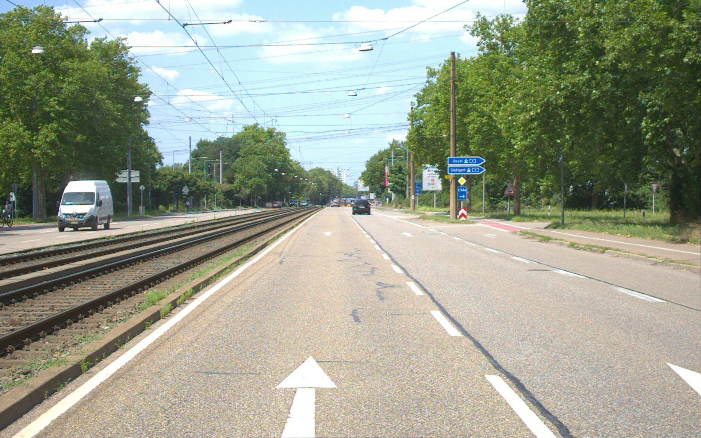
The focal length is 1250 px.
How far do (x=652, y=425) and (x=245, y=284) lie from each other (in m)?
13.4

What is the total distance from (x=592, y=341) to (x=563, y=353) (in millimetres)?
1207

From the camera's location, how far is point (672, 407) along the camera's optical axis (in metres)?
9.43

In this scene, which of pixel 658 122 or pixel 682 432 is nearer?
pixel 682 432

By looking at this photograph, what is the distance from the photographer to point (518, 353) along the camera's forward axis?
1274 centimetres

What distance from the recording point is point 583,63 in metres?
51.8

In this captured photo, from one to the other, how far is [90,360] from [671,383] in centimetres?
503

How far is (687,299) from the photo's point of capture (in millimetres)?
19755

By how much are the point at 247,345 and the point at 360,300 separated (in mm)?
5936

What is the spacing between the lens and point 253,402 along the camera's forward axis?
951cm

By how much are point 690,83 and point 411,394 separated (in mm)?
30975

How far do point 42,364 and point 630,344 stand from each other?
623 centimetres

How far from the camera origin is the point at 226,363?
11.7 meters

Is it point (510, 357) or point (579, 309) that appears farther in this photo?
point (579, 309)

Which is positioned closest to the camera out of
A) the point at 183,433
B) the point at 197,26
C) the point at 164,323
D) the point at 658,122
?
the point at 183,433

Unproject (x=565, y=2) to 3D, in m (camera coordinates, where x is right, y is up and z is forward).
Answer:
(8.98, 8.70, 51.69)

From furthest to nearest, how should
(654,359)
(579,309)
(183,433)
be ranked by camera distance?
(579,309) > (654,359) > (183,433)

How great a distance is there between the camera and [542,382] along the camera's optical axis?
418 inches

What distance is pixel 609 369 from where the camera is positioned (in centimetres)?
1156

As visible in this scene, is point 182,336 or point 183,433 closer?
point 183,433

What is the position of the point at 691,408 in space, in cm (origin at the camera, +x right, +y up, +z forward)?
(259, -145, 942)

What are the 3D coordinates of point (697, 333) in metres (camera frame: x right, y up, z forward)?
(4.14, -1.39, 14.80)

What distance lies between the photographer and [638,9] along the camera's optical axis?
38.0 meters
